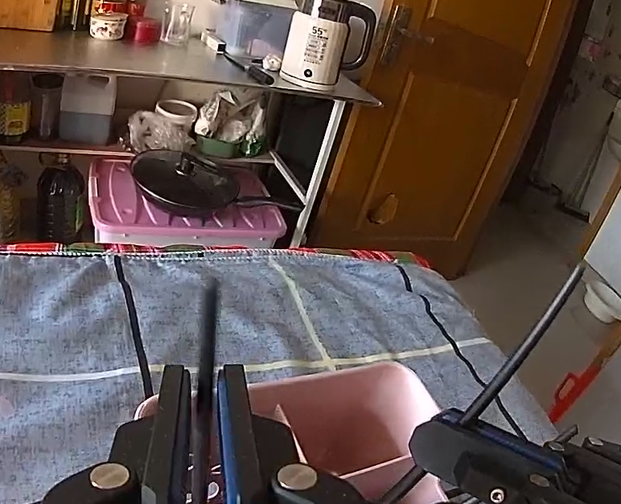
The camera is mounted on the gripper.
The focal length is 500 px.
From the viewpoint of this photo, the spot at (305,99) is 149 cm away.
The straight-line distance between the spot at (318,160) and the spot at (314,165) is 3 cm.
The depth of the spot at (207,124) is 142 cm.
Between the spot at (314,165) and the spot at (322,420), the more distant from the lens is the spot at (314,165).
As far as I can tell, the spot at (303,298) is 50 cm from the camera.
The distance from the camera to the spot at (232,69) is 116 cm.
